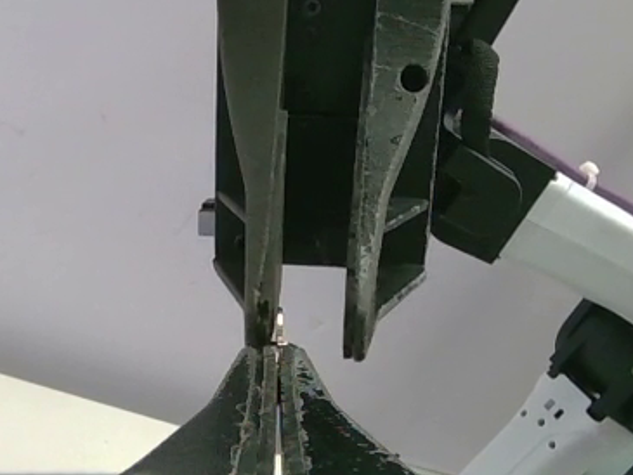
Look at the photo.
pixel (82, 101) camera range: 28.2 in
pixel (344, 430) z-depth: 3.7 in
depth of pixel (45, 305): 31.8 in
